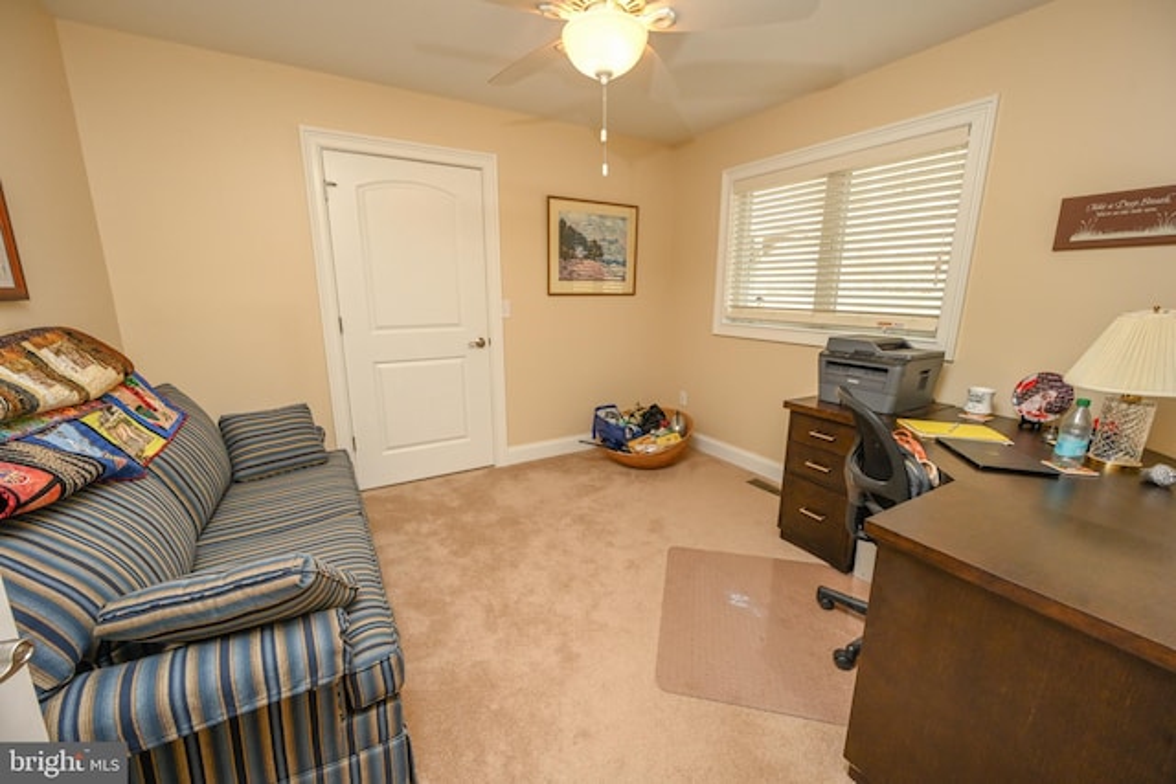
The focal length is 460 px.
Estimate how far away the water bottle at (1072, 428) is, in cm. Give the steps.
Opposite edges: (1083, 397), (1067, 466)
True size ≈ 22.0 cm
Apparent size = √((1083 - 1067)² + (466 - 397)²) = 71 px
Distance from the camera = focal length · true size / apparent size = 460 · 22.0 / 71 = 142.5 cm
